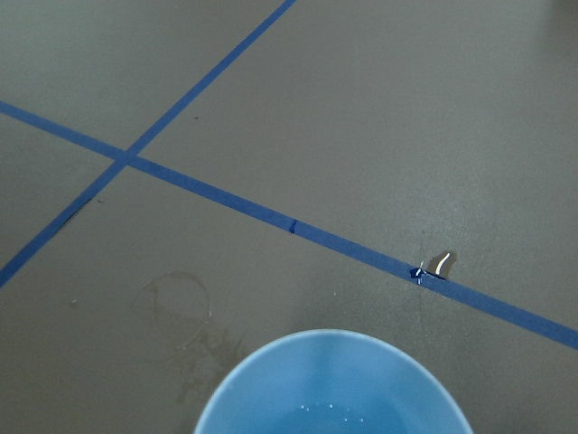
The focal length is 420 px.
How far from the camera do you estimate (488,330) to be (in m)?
0.210

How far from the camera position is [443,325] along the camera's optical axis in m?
0.212

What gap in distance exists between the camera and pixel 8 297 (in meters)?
0.233

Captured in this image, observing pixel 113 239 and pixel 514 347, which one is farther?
pixel 113 239

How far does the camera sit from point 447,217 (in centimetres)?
25.2

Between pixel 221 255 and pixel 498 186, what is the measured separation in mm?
178

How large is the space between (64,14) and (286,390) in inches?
17.45

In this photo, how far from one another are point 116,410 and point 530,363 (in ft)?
0.650

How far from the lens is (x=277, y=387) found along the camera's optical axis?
0.144 metres

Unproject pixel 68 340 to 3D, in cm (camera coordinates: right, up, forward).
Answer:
(-11.5, -6.5, 21.6)

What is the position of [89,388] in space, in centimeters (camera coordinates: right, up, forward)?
(-9.7, -8.4, 20.1)

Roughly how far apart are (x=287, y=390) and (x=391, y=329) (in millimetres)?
83

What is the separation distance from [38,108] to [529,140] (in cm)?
37.1

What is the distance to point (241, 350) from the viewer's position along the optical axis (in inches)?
8.23

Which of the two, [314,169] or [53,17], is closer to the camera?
[314,169]

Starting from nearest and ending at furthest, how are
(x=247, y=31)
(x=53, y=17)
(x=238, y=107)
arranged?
(x=238, y=107), (x=247, y=31), (x=53, y=17)

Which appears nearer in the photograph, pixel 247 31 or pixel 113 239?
pixel 113 239

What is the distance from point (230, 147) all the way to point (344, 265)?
0.398 ft

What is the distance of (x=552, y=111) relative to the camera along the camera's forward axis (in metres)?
0.302

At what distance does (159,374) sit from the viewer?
20.4 centimetres

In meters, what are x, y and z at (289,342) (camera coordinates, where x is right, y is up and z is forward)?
(0.000, -0.038, 0.125)

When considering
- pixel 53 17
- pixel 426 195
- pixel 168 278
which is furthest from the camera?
pixel 53 17

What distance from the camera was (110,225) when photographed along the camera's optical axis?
25.9cm
